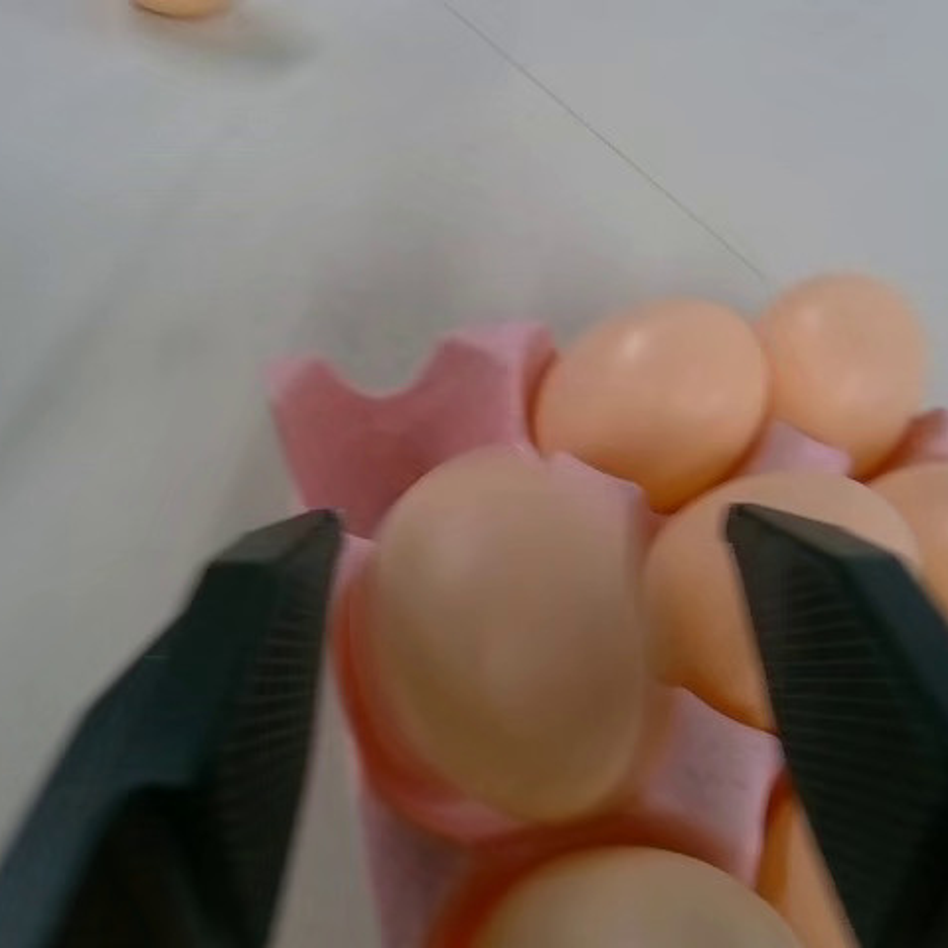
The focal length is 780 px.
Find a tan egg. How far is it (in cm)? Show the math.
Location: (654, 399)
Opposite edges: (574, 348), (751, 439)
Apparent span = sqrt((751 - 574)^2 + (439 - 348)^2) = 199 px
True span: about 3.9 cm
Depth = focal length * true span / apparent span = 780 * 3.9 / 199 = 15.3 cm
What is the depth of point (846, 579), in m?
0.07
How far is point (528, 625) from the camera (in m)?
0.10
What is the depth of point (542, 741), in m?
0.10
